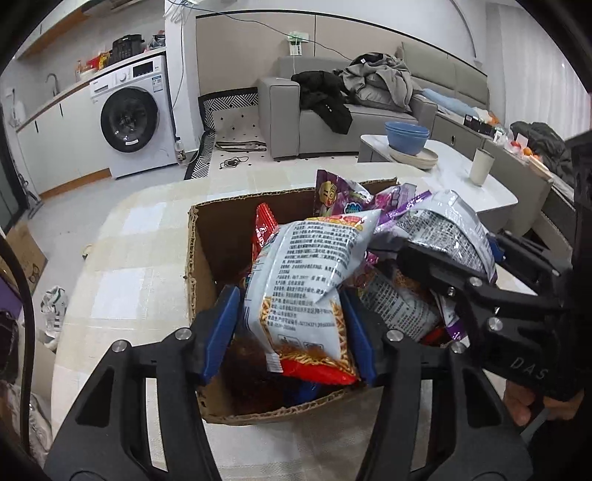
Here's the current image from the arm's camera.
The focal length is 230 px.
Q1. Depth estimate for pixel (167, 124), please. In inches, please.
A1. 60.6 in.

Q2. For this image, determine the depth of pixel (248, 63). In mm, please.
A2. 2141 mm.

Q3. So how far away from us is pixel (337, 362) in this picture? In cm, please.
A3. 9.2 cm.

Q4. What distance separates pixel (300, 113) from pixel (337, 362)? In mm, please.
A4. 1710 mm.

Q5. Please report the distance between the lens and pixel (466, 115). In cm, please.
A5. 129.2 cm.

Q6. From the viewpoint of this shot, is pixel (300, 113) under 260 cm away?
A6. Yep.

